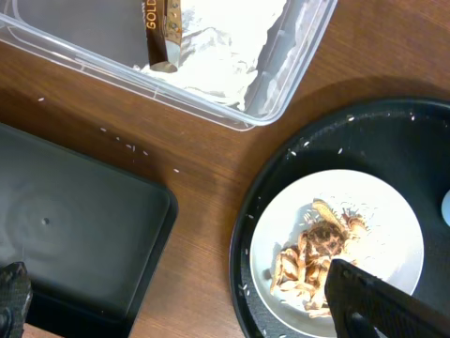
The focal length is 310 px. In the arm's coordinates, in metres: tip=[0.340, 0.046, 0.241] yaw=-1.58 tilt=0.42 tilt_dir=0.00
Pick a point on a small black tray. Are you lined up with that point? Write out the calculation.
Small black tray: pixel (9, 200)
Going straight down, the gripper lands at: (181, 191)
Offset right in the picture: about -0.197 m
Offset up in the picture: about -0.012 m
Picture right, in the arm's axes = (cos(yaw), sin(yaw)) = (cos(-1.58), sin(-1.58)) = (-0.009, -1.000)
Picture up, in the arm's axes = (-sin(yaw), cos(yaw)) = (1.000, -0.009)
Move = offset right * picture right + offset up * picture up = -0.197 * (-0.009, -1.000) + (-0.012) * (1.000, -0.009) = (-0.010, 0.197) m
Target = tip + move = (0.340, 0.046) + (-0.010, 0.197) = (0.330, 0.243) m
Distance to move = sqrt((-0.010)^2 + 0.197^2) = 0.197 m
Lined up (within 0.02 m)? 0.197 >= 0.02, so no
